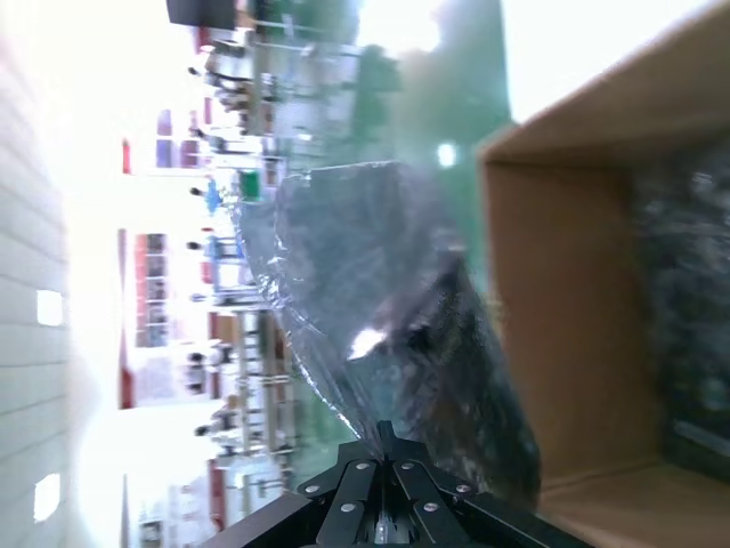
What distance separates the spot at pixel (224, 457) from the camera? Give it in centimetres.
About 634.6 cm.
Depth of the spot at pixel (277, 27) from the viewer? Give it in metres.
About 5.752 m.
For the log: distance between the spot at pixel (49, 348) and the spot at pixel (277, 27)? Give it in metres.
About 5.279 m.
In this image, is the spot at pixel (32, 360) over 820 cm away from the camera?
No.
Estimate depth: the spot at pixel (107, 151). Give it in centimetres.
About 681.4 cm.
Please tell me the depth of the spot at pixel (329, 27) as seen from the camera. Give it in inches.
About 154.6 in.
